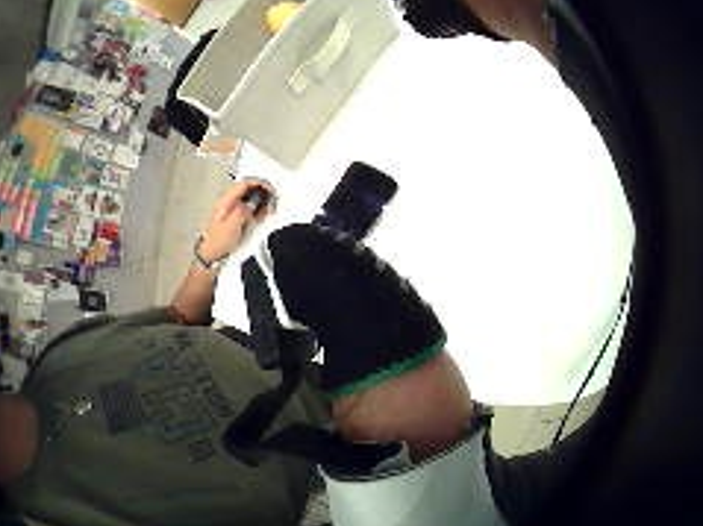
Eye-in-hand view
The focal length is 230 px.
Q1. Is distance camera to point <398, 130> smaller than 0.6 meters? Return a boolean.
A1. true

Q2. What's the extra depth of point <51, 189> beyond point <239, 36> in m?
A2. Depth difference is 0.438 meters.

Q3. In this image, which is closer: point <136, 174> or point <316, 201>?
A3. Point <316, 201>, I think.

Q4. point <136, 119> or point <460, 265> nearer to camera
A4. Point <460, 265> is in front.

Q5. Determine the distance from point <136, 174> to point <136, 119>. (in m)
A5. 0.773 meters or so.

